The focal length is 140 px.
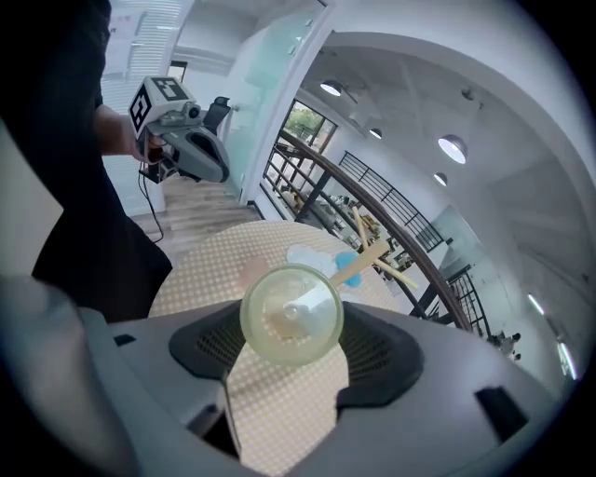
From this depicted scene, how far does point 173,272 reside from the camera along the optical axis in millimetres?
322

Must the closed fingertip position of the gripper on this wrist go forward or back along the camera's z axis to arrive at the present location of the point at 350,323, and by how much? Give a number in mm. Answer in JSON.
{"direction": "back", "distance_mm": 30}

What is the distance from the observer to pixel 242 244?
0.492m

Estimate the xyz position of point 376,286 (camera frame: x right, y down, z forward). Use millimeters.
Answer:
(429, 269, 653)

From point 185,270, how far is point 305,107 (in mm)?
6197

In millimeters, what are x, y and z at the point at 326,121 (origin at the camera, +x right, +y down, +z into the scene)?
(1330, -4781, 4915)

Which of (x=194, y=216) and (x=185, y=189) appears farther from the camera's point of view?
(x=185, y=189)

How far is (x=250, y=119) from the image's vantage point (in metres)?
1.297

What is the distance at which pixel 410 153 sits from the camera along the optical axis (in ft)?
13.152

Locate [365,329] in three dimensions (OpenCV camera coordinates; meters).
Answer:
(0.038, 0.051, 0.063)

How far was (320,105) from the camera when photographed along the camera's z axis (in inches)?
147.03

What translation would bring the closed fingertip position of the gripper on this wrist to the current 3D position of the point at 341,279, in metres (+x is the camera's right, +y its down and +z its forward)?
(0.091, 0.028, 0.134)

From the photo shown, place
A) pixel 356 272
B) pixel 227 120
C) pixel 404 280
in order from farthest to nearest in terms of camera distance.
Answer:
pixel 227 120 → pixel 356 272 → pixel 404 280

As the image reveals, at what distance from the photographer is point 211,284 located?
1.168 feet

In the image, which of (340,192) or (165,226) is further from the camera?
(340,192)

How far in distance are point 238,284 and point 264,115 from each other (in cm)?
149.3

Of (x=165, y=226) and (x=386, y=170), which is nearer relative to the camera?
(x=165, y=226)

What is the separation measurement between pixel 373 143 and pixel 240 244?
713.7 cm

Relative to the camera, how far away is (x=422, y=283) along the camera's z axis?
2817mm

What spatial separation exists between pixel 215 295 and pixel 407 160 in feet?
22.454

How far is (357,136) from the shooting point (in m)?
5.517

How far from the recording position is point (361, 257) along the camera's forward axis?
20.5 cm

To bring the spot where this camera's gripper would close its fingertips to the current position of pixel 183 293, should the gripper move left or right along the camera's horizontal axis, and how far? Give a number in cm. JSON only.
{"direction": "left", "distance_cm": 28.8}

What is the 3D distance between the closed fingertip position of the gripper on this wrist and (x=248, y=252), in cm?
40.6

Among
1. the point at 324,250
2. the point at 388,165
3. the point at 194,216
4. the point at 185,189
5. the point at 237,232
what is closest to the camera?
the point at 237,232

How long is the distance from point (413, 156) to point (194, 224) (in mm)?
6789

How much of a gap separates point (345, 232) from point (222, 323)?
6638 millimetres
